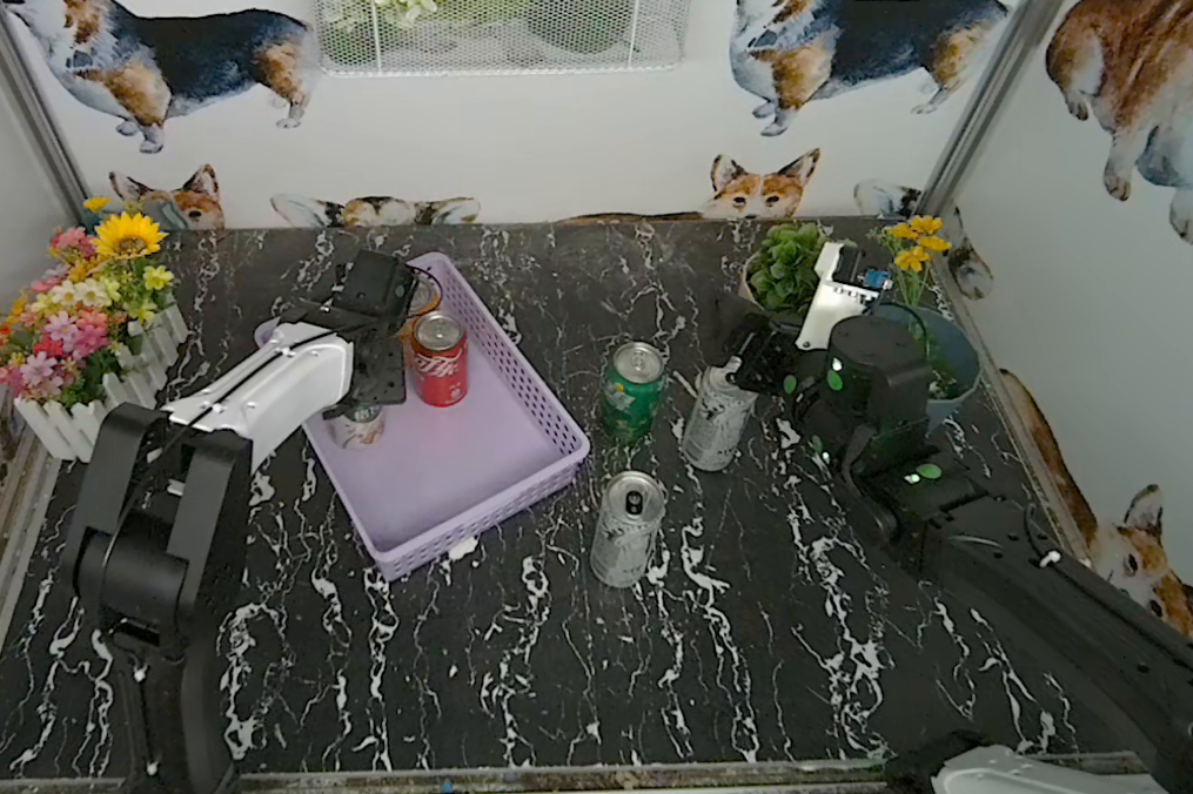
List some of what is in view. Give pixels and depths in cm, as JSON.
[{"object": "green soda can", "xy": [631, 395], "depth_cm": 95.6}, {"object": "red cola can", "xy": [441, 338], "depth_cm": 97.5}, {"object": "green artificial succulent plant", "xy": [785, 269], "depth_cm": 99.8}, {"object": "yellow artificial flower stem", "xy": [912, 241], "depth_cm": 96.3}, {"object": "colourful artificial flower bouquet", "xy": [60, 341], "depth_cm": 89.3}, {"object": "blue-grey plastic flower pot", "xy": [954, 363], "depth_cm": 98.3}]
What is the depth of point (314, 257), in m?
1.208
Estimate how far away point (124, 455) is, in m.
0.529
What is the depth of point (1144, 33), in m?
0.887
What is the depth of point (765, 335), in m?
0.723
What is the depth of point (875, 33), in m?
1.063
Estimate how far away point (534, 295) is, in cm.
117.2
